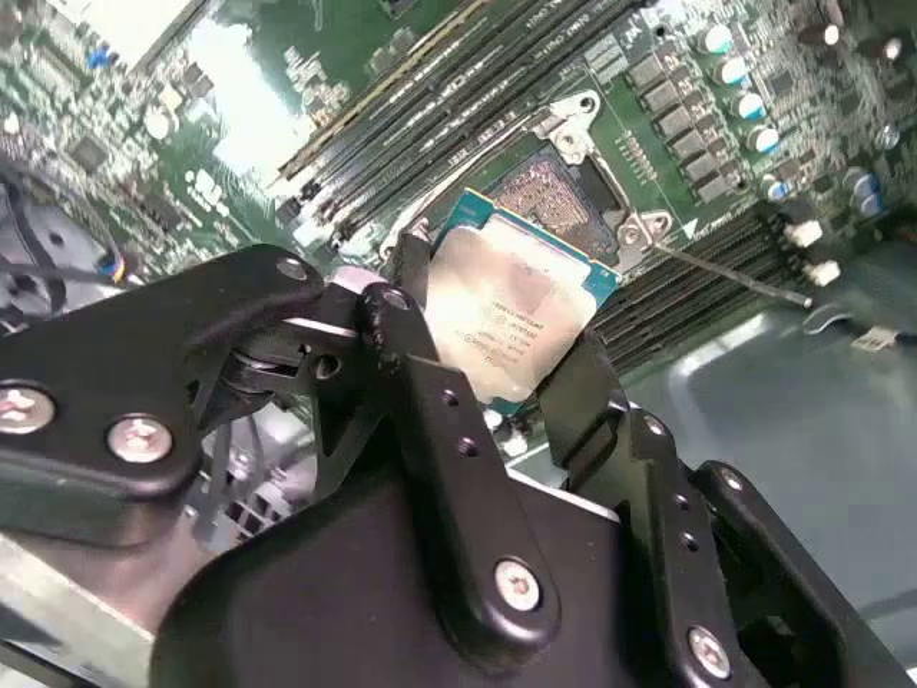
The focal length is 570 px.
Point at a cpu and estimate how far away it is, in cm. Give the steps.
Location: (506, 317)
Opposite edges: (430, 263), (569, 347)
Apparent size = sqrt((569 - 430)^2 + (347 - 263)^2) = 162 px
Actual size ≈ 4.2 cm
Distance = focal length * actual size / apparent size = 570 * 4.2 / 162 = 14.8 cm
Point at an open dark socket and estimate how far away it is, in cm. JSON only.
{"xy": [566, 192], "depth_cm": 22.0}
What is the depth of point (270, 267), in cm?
10.2
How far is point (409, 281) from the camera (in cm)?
12.7
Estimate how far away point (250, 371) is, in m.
0.100
